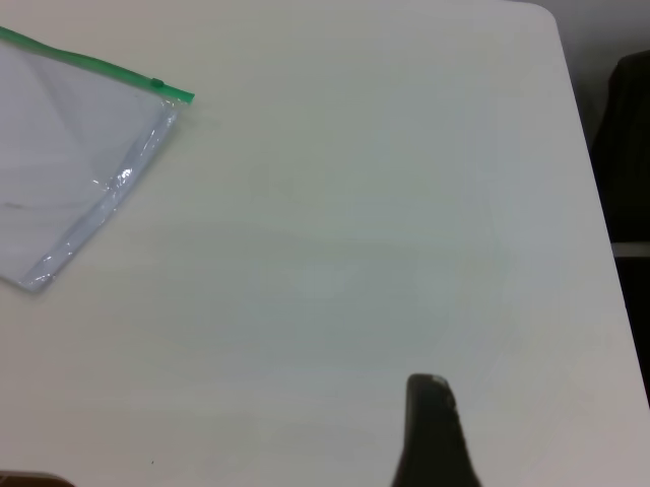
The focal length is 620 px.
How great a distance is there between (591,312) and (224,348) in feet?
1.01

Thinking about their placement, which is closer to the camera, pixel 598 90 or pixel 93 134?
pixel 93 134

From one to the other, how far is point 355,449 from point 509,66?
1.457 feet

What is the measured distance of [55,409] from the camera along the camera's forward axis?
45.6cm

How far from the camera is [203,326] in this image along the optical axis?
1.629 ft

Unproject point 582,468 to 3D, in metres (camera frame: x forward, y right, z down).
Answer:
(0.459, 0.193, 0.162)

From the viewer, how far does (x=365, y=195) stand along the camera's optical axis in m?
0.57

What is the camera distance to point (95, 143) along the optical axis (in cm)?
58.1

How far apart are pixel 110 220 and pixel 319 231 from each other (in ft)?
0.60

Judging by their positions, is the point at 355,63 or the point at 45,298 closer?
the point at 45,298

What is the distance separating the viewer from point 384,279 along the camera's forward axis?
0.53m

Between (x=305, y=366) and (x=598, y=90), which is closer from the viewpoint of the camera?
(x=305, y=366)

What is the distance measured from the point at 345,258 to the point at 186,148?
0.19 meters

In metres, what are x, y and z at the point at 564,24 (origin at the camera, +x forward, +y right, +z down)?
(0.837, 0.328, -0.301)

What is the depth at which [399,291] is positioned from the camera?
523 mm

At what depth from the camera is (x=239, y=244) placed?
537mm

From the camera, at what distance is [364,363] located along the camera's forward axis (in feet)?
1.60
